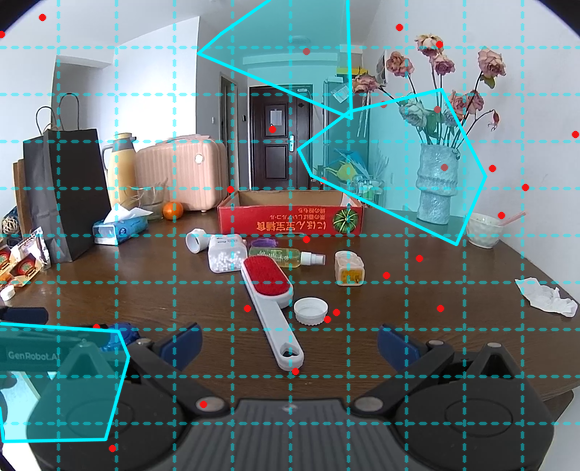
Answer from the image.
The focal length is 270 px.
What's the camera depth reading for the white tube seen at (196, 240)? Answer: I'd estimate 20.8 inches.
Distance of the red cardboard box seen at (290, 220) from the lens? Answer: The camera is 23.5 inches from the red cardboard box seen at (290, 220).
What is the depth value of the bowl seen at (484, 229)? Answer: It's about 21.0 inches away.
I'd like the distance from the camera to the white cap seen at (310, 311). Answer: 12.7 inches, roughly.
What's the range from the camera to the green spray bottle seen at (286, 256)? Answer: Approximately 17.7 inches.
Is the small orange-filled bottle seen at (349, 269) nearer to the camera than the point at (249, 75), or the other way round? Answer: The small orange-filled bottle seen at (349, 269) sits closer.
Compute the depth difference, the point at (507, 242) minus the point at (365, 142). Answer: My estimate is -94.1 inches.
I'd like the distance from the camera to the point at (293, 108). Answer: Maybe 173.4 inches.
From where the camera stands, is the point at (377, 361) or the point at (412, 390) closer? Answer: the point at (412, 390)
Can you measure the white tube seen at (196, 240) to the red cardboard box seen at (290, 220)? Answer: Approximately 8.3 inches.
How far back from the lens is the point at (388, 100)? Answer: The camera is 76.6 inches from the point at (388, 100).
